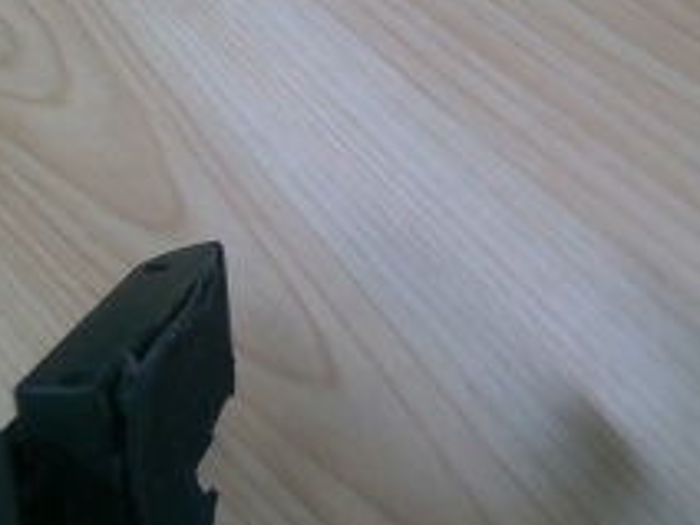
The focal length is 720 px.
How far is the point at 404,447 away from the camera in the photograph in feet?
0.39

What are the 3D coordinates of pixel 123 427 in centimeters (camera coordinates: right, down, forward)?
(-2.0, 1.5, 6.7)

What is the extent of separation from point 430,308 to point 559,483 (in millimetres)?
37

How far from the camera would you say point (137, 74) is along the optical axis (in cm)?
14.8

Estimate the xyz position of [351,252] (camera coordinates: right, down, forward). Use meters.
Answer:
(0.001, -0.002, 0.133)

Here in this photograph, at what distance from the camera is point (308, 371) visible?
0.404ft

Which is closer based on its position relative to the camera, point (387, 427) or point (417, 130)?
point (387, 427)

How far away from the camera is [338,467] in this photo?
0.384 ft

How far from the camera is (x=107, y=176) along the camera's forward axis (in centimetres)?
13.8

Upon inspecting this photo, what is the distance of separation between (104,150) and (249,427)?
6.1cm

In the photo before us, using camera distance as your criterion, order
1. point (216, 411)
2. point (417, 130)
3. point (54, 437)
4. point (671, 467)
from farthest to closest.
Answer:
point (417, 130)
point (671, 467)
point (216, 411)
point (54, 437)

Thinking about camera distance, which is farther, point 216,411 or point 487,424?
point 487,424

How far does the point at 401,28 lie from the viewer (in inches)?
6.12

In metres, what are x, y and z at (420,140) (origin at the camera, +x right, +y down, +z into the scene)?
(0.015, -0.025, 0.143)

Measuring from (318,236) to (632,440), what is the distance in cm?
6.6

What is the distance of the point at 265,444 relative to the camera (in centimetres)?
11.8

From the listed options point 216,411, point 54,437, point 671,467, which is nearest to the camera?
point 54,437

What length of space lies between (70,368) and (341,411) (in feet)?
0.20

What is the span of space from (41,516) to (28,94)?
3.98 inches

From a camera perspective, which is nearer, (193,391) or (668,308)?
(193,391)

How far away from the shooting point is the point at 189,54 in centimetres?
15.0

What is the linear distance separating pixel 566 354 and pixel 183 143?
0.08 m

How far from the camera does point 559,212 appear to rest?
0.451 ft
